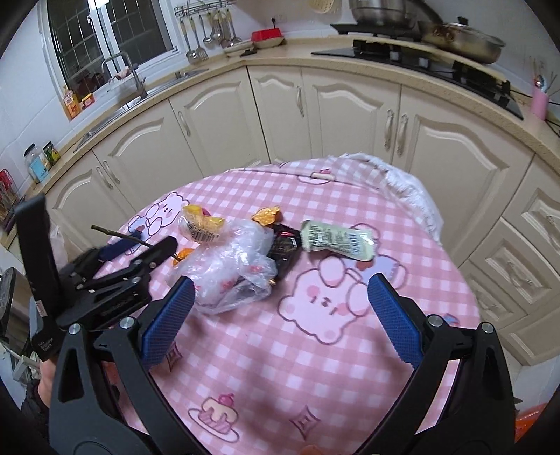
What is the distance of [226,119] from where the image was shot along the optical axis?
1.04 meters

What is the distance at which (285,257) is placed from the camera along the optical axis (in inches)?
8.25

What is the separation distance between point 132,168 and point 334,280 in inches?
41.10

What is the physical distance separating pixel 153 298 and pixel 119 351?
0.20 metres

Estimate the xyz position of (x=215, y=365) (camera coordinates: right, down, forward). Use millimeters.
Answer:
(-62, 141, 161)

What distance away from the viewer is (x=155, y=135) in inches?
33.17

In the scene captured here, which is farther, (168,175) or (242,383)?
(168,175)

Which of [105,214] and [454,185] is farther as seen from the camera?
[105,214]

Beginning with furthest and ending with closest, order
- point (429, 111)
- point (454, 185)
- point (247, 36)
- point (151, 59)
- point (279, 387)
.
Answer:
point (247, 36), point (151, 59), point (454, 185), point (429, 111), point (279, 387)

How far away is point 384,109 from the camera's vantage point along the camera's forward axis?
0.54m

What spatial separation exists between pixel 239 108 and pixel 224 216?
38.19 inches

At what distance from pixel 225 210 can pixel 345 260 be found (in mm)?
172

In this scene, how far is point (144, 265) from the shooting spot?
14.8 cm

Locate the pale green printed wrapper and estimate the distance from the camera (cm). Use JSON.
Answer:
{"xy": [335, 240], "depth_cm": 21.2}

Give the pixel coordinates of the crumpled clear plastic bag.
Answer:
(232, 276)

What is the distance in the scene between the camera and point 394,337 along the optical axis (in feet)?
0.25

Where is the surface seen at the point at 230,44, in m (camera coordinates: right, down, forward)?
(-0.378, -1.276, 1.204)

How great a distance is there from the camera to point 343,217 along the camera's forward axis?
0.25 metres

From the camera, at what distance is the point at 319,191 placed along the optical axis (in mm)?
283
